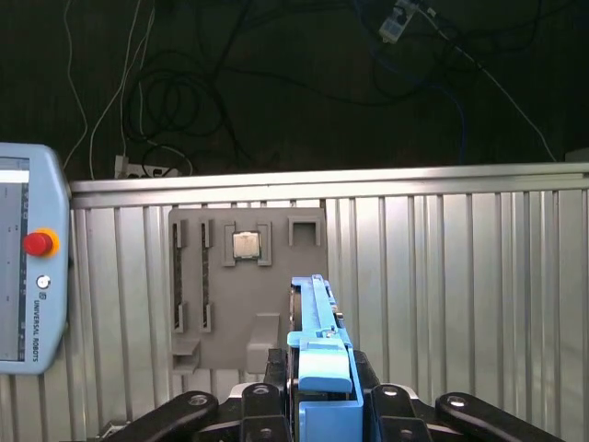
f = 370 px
The estimated depth of the teach pendant at pixel (28, 266) from the camera is 0.455m.
Along the camera's viewing axis, the grey fixture plate at pixel (208, 276) is 0.483m out.
The z-distance from the camera to point (297, 217) is 0.470m.
